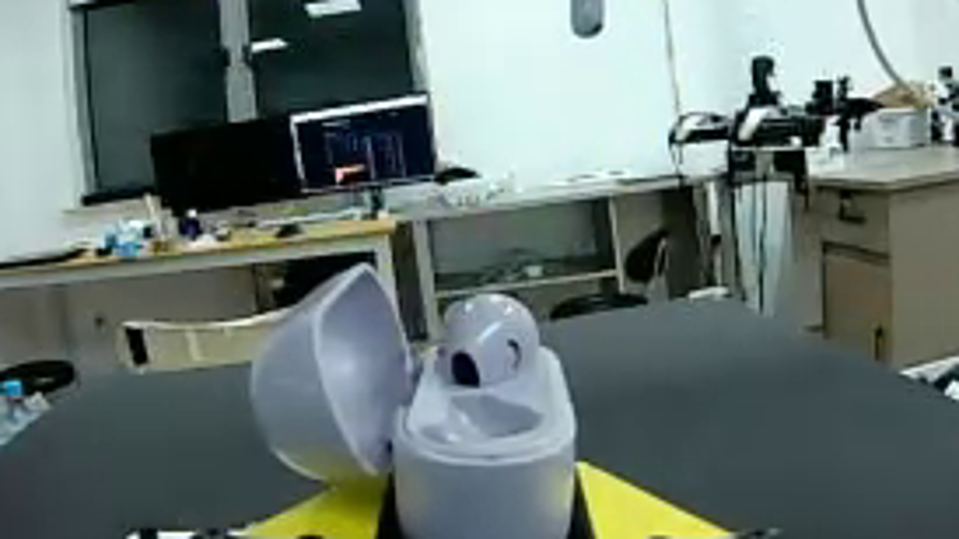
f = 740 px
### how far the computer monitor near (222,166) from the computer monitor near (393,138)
64.8cm

